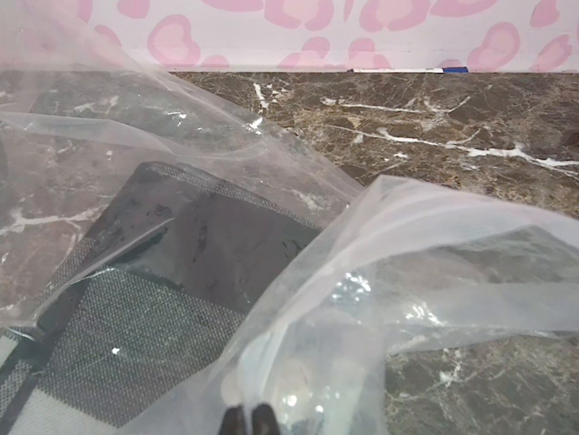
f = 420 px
Say whether the spot at <499, 412> is located less than 0.5 m from the camera that shot this. (Y/N)
Answer: Y
So how far away from us is the spot at <336, 143> in this picture?
Answer: 0.397 m
How long would a straight line from the spot at <125, 259> to the spot at <499, 412> be?
Answer: 0.263 m
How far into the scene is the spot at <72, 391>, counting from the camera?
Answer: 0.245 m
